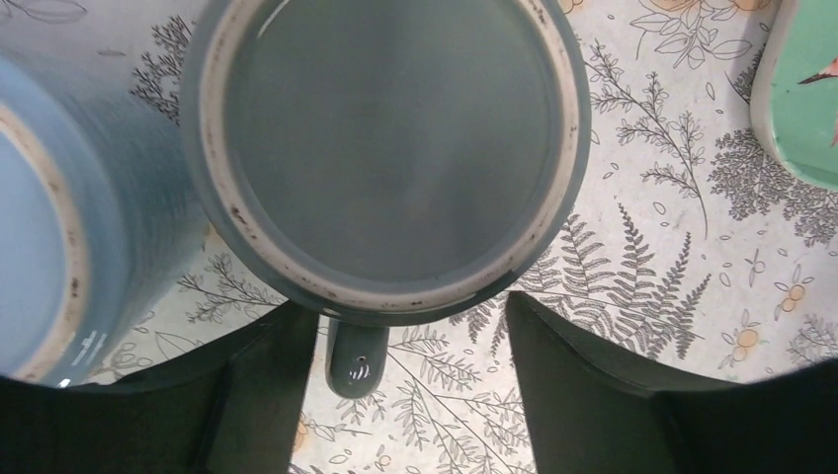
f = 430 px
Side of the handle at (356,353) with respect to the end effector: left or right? left
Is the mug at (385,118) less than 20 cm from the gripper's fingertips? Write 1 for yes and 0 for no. 1
